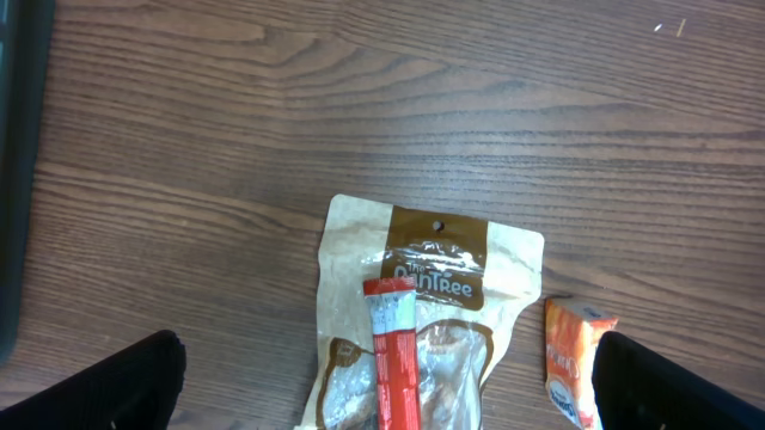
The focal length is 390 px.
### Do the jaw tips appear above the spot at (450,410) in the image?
Yes.

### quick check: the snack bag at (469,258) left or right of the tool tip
From what I can see, right.

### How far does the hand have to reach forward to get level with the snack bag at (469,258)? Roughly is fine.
Roughly 15 cm ahead of the tips.

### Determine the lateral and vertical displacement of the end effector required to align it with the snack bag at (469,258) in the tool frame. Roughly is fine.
It's 6 cm right and 7 cm down in the gripper's frame.

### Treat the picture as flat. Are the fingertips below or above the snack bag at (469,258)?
The fingertips appear below the snack bag at (469,258) in the picture.

